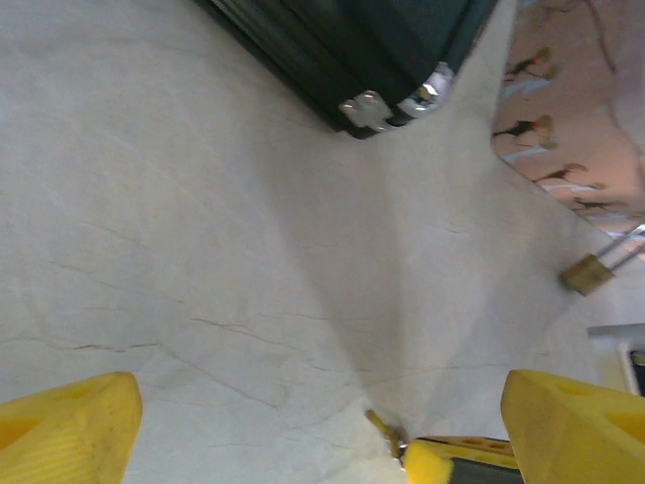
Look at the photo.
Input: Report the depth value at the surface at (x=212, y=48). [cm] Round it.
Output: Roughly 17 cm.
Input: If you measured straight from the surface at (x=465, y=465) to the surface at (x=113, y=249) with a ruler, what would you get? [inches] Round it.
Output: I get 7 in.
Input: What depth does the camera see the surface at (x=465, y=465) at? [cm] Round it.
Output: About 17 cm.
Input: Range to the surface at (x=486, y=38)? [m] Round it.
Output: The camera is 0.26 m from the surface at (x=486, y=38).
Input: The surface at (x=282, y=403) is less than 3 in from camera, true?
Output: No
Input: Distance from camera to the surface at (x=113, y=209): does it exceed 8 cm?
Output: Yes
